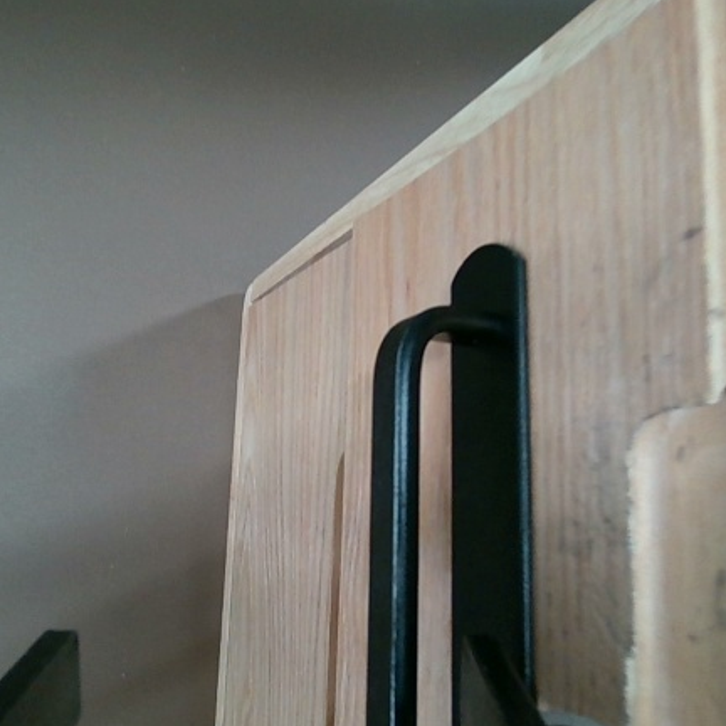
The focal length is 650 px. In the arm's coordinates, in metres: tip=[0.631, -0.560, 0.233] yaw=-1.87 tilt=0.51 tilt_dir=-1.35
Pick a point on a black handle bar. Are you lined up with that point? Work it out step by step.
Black handle bar: pixel (392, 563)
Spot straight below the gripper: (114, 525)
Gap right in the picture ≈ 0.024 m
Gap up in the picture ≈ 0.013 m, after correcting for the viewing angle (in raw pixels, the point is below the landing spot)
Picture right, in the arm's axes = (cos(yaw), sin(yaw)) = (cos(-1.87), sin(-1.87)) = (-0.295, -0.956)
Picture up, in the arm's axes = (-sin(yaw), cos(yaw)) = (0.956, -0.295)
Move = gap right · picture right + gap up · picture up = 0.024 · (-0.295, -0.956) + 0.013 · (0.956, -0.295) = (0.005, -0.027) m
Target = tip + move = (0.631, -0.560) + (0.005, -0.027) = (0.636, -0.587) m
Length of the move = √(0.005² + (-0.027)²) = 0.027 m
Lined up (within 0.02 m)? 0.027 ≥ 0.02, so no
